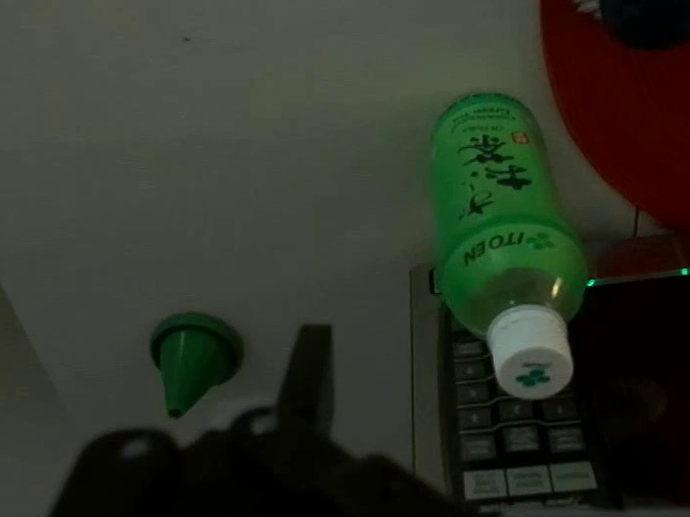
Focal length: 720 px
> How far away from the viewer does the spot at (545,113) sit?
433 mm
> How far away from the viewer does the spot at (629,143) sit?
434 mm
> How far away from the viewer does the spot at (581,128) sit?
431 mm
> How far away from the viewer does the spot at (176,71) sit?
441 mm
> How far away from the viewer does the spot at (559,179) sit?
456 mm
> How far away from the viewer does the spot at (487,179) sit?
341 mm
